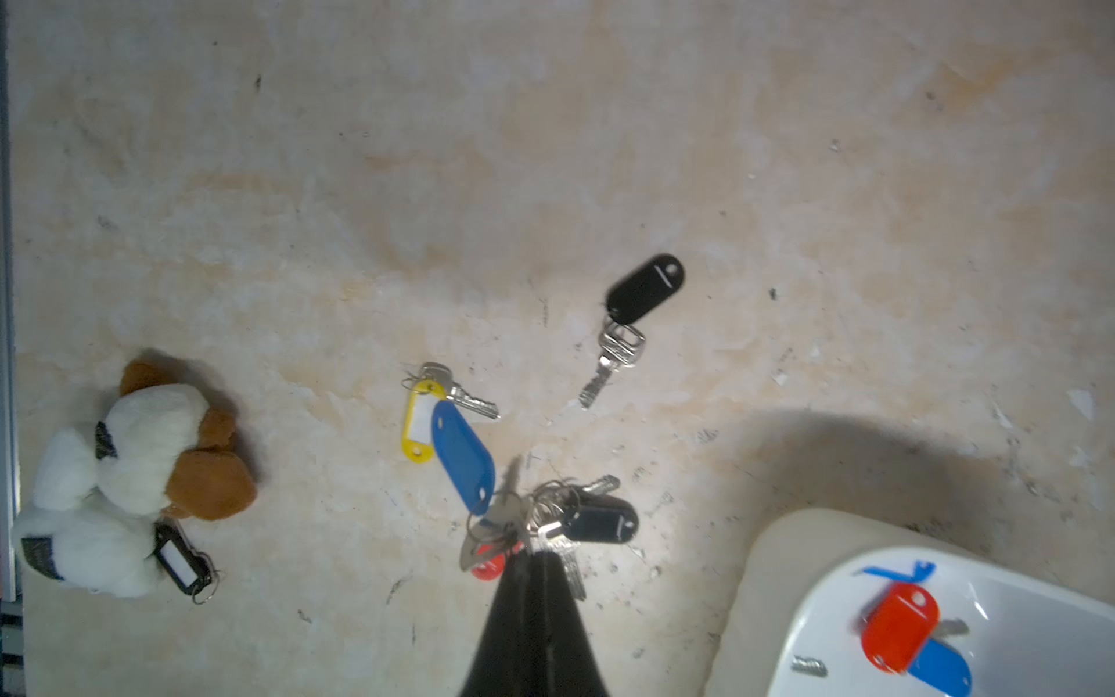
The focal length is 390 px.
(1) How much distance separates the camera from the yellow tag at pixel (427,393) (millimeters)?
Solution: 236
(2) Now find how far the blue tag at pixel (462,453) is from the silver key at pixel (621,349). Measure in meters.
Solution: 0.11
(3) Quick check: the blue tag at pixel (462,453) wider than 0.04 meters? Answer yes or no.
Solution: No
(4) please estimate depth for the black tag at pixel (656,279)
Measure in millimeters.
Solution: 222
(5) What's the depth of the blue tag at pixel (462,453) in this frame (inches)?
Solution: 9
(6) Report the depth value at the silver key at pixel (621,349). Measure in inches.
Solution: 9
